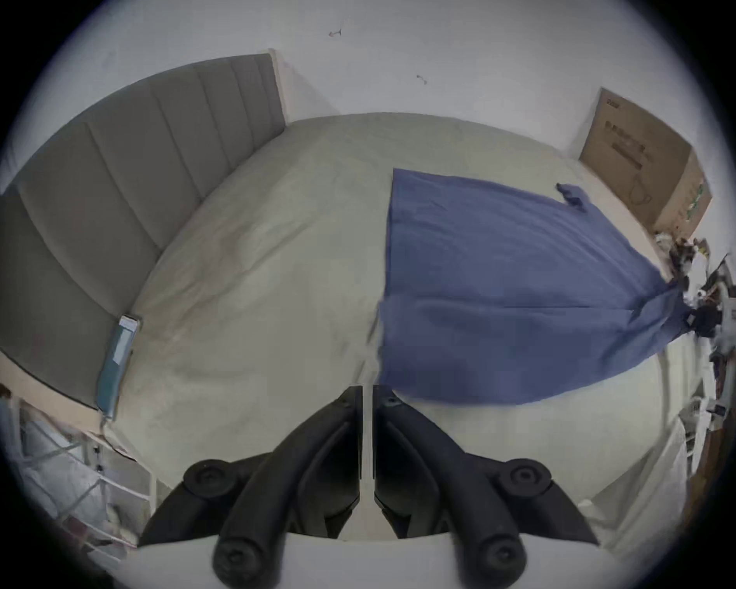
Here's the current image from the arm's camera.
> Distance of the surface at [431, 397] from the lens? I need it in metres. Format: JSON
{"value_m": 0.167}
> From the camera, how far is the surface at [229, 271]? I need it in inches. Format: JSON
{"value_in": 10.1}
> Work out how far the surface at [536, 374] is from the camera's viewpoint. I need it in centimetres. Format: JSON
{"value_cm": 16.6}
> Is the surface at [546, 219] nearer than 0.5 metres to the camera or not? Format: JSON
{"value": true}
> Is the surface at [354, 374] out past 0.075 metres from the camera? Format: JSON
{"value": true}
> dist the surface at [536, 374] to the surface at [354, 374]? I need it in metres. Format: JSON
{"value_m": 0.178}
